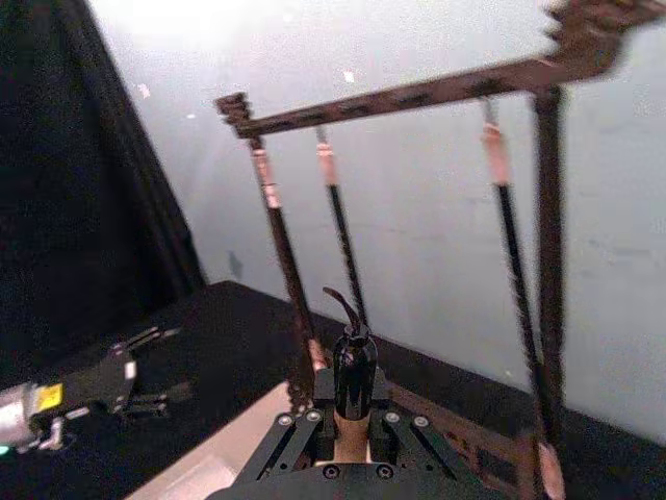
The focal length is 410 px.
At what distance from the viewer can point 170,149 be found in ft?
2.969

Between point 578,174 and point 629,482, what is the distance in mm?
254

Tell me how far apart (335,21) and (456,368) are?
427 mm

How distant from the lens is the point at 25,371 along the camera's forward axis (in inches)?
33.99

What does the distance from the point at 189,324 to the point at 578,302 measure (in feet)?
2.202

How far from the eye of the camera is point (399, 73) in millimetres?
401

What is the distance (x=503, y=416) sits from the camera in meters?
0.432

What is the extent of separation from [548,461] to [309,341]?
225 mm

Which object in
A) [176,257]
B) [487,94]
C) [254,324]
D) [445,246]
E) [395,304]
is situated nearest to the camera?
[487,94]

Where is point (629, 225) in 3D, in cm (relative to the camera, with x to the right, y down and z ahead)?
(22.9, -1.9, 31.1)

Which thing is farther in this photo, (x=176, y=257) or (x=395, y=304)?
(x=176, y=257)

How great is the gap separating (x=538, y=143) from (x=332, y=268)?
0.470 meters

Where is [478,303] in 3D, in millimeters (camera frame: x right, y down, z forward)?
(163, 59, 453)

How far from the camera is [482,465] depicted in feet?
1.000

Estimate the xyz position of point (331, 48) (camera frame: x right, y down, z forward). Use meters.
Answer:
(0.001, -0.223, 0.451)

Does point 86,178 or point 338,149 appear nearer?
point 338,149

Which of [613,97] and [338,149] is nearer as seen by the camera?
[613,97]

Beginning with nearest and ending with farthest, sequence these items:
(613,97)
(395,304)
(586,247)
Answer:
(613,97)
(586,247)
(395,304)

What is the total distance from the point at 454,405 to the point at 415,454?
38.6cm

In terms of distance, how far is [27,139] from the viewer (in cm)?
84.2

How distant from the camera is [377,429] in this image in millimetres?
136

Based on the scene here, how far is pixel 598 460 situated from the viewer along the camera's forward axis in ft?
1.157

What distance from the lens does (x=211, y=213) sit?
34.93 inches
